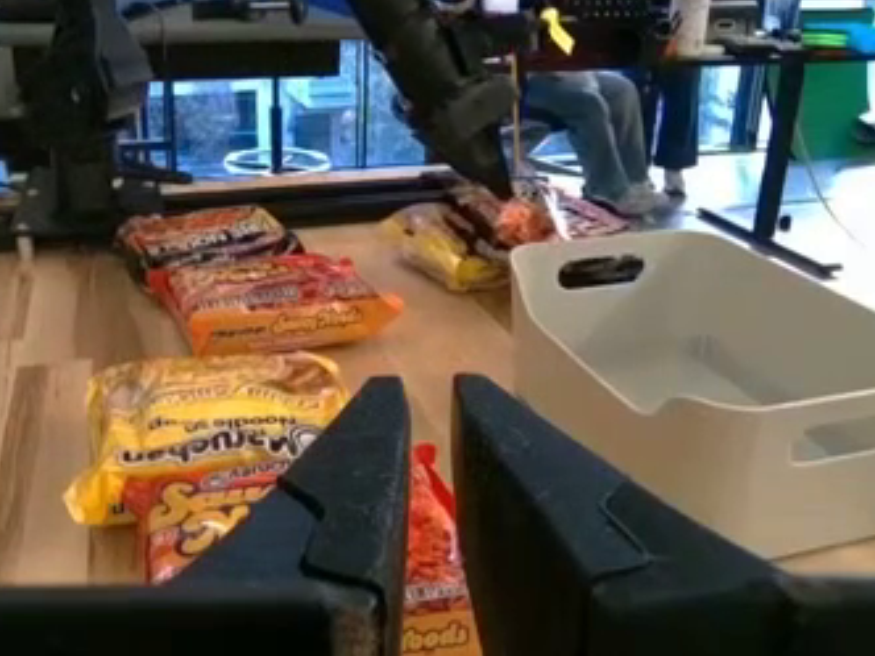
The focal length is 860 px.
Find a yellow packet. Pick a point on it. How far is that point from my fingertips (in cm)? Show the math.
Where the fingertips would meet: pixel (439, 410), depth ≈ 10.9 cm
Yellow packet: pixel (201, 414), depth ≈ 38.4 cm
Forward = object depth − fingertip depth = 38.4 − 10.9 = 27.5 cm
Right of the fingertips ≈ -8.0 cm
Down from the fingertips ≈ 4.9 cm
Straight-line distance = √(forward² + right² + down²) = √(27.5² + (-8.0)² + 4.9²) = 29.1 cm
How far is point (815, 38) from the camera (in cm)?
278.8
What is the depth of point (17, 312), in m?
0.598
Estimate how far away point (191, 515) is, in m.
0.338
